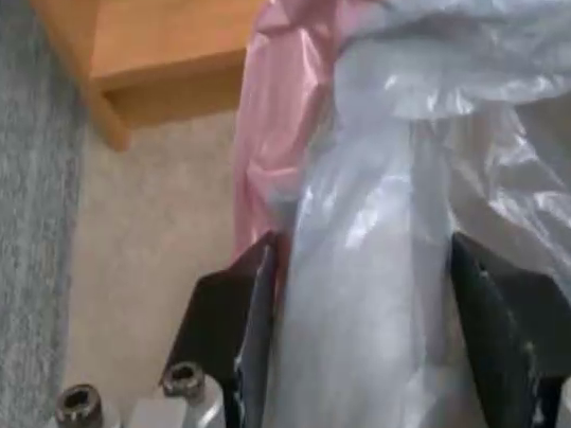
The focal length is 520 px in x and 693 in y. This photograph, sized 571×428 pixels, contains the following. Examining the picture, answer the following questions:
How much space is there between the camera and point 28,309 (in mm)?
432

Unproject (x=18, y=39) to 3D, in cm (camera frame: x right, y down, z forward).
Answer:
(-26.9, -13.1, 55.1)

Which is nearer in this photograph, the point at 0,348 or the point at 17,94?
the point at 0,348

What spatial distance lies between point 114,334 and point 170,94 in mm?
156

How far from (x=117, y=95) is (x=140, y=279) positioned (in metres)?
0.118

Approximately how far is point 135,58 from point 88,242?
121mm

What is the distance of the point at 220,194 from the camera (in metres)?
0.441

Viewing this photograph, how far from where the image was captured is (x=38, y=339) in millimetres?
420

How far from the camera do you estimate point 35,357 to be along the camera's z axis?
415mm

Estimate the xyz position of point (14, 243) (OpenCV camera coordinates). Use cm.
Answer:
(-23.2, 2.0, 45.9)

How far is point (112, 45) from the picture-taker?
0.427 metres

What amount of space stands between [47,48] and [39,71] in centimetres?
2.2

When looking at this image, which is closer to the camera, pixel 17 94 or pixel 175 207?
pixel 175 207

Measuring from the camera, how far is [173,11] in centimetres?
43.3

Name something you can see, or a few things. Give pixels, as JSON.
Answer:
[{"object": "garbage bag", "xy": [403, 304]}]

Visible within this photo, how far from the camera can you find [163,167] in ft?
1.513

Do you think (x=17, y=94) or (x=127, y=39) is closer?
(x=127, y=39)

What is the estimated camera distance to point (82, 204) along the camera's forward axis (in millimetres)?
460
